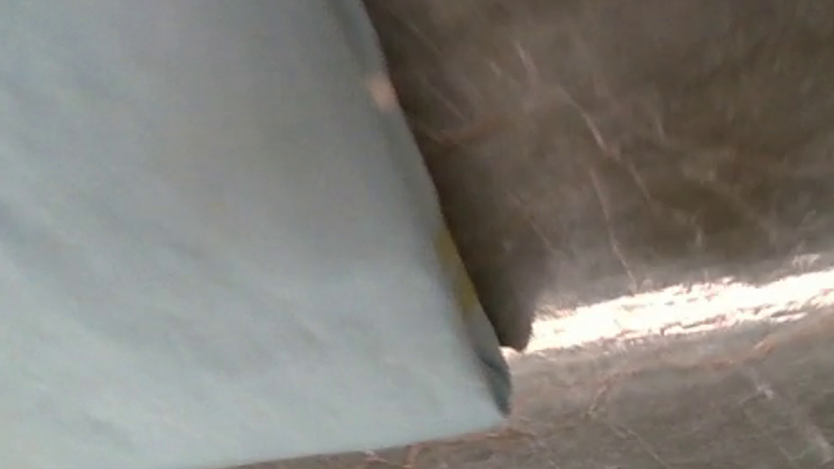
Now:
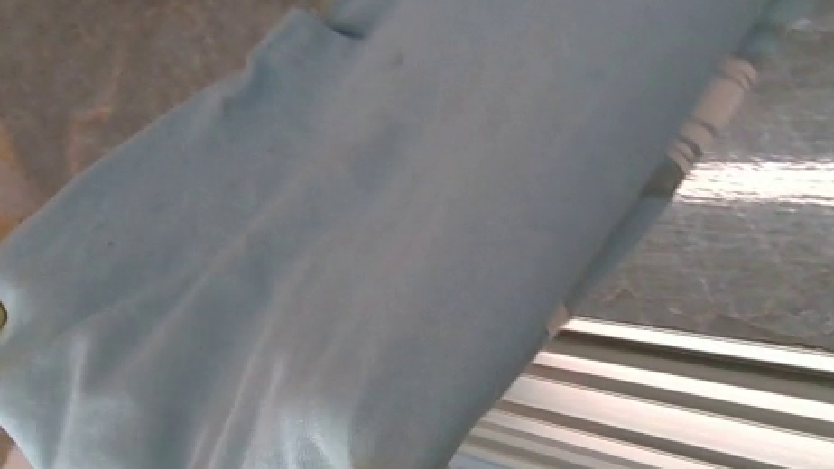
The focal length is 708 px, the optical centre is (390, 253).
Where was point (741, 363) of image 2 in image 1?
out of view
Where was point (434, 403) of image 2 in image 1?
moved
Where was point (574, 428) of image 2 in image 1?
out of view
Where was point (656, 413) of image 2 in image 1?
out of view
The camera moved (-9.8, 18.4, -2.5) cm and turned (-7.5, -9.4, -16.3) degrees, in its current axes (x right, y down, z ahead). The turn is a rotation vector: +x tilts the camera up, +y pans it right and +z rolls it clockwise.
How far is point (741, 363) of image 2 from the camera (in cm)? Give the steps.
In image 1: out of view, so can't triangulate
Depth by eye ≈ 29.4 cm
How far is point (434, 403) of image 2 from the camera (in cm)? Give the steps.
In image 1: it moved, so can't triangulate
Depth by eye ≈ 9.7 cm
